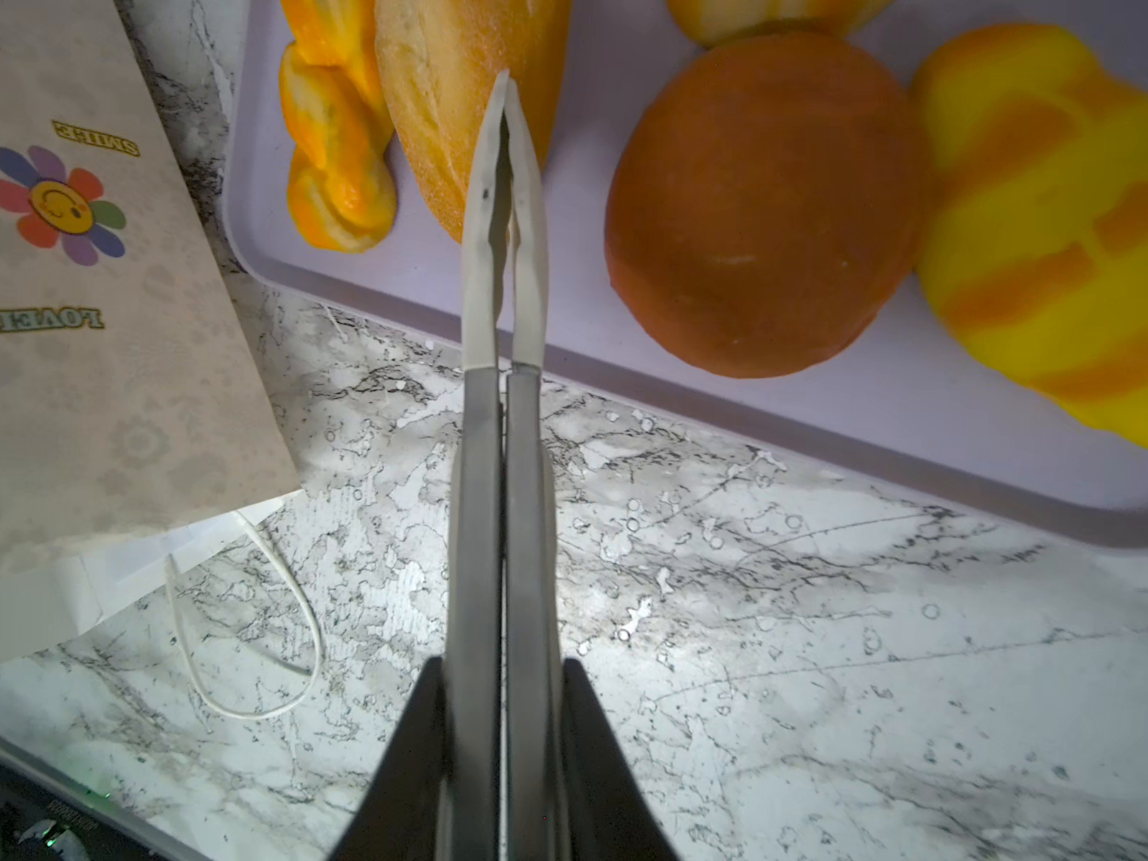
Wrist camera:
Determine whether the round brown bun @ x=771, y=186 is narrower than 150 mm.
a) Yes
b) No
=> a)
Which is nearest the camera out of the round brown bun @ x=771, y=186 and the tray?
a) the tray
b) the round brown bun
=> b)
